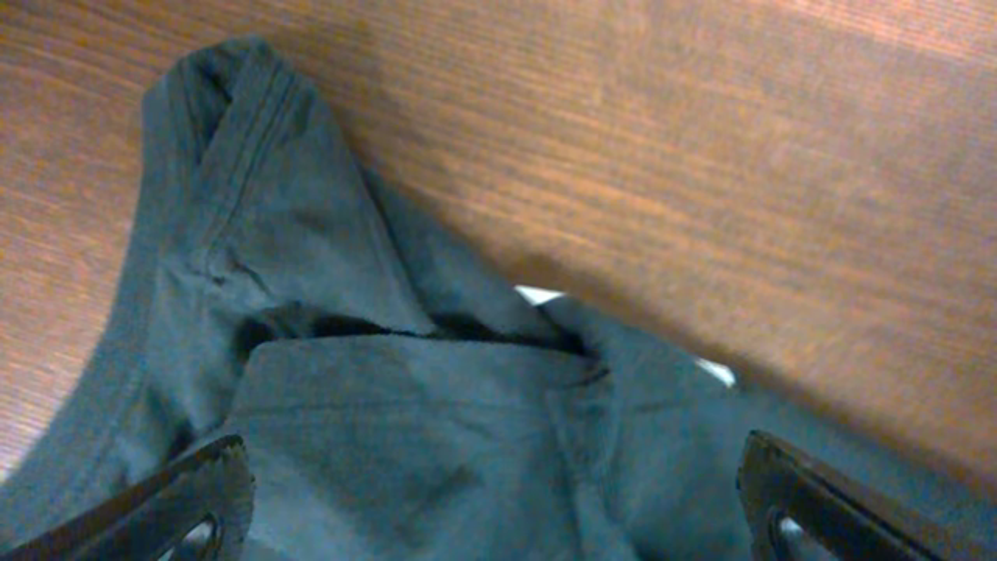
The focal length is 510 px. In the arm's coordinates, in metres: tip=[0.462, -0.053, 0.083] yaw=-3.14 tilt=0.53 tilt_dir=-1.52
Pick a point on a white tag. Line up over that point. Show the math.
White tag: at (536, 293)
Where the gripper would land: (502, 399)
Error right in the picture: about 0.011 m
Error up in the picture: about 0.036 m
Picture right, in the arm's axes = (cos(yaw), sin(yaw)) = (cos(-3.14), sin(-3.14)) = (-1.000, -0.002)
Picture up, in the arm's axes = (-sin(yaw), cos(yaw)) = (0.002, -1.000)
Move = error right * picture right + error up * picture up = 0.011 * (-1.000, -0.002) + 0.036 * (0.002, -1.000) = (-0.011, -0.036) m
Target = tip + move = (0.462, -0.053) + (-0.011, -0.036) = (0.451, -0.089) m
Length of the move = sqrt((-0.011)^2 + (-0.036)^2) = 0.038 m
Lined up before moving (within 0.02 m)? 0.038 >= 0.02, so no
